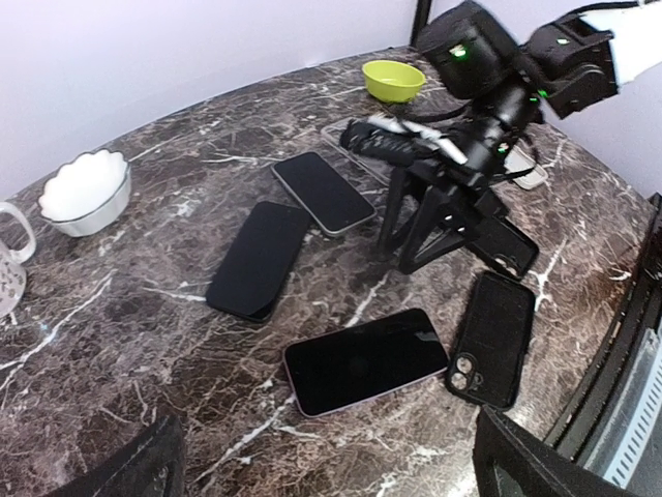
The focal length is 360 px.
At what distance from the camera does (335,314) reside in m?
0.34

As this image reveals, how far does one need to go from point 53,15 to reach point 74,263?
37.4 centimetres

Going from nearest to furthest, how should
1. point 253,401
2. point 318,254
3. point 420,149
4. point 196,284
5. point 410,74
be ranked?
1. point 420,149
2. point 253,401
3. point 196,284
4. point 318,254
5. point 410,74

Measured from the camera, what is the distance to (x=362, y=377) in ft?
0.99

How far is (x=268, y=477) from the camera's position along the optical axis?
0.25 meters

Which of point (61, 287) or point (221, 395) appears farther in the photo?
point (61, 287)

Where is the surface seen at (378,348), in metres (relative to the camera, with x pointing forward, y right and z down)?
(0.320, 0.052, 0.091)

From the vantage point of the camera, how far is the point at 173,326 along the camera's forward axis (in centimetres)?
32.5

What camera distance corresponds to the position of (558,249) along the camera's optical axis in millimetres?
406

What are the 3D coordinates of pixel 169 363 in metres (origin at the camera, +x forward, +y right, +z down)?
(0.301, -0.144, 0.107)

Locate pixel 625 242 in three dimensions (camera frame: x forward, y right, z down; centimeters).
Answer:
(42.3, 48.4, -1.1)

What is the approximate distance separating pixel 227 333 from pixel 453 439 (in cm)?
23.1

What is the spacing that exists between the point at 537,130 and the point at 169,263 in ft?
2.26

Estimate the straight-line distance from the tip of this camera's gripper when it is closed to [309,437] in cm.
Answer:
20.5

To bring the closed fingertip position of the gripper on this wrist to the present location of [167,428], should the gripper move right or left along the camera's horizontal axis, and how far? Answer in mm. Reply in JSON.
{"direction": "left", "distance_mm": 45}

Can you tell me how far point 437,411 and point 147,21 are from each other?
0.66m

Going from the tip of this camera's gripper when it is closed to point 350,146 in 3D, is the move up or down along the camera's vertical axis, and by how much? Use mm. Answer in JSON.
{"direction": "up", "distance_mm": 128}

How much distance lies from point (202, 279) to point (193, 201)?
0.12m

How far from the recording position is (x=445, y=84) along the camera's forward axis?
0.825 ft

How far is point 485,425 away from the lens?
0.09m

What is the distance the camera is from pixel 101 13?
1.269 feet

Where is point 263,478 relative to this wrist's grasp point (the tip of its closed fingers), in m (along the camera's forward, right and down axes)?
(0.153, -0.051, 0.132)

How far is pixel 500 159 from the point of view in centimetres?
26.6

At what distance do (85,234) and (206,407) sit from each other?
0.27 meters

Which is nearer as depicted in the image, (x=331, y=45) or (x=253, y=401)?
(x=253, y=401)

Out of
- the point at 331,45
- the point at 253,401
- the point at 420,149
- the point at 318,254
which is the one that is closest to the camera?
the point at 420,149

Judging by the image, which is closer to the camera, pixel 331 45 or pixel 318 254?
pixel 318 254
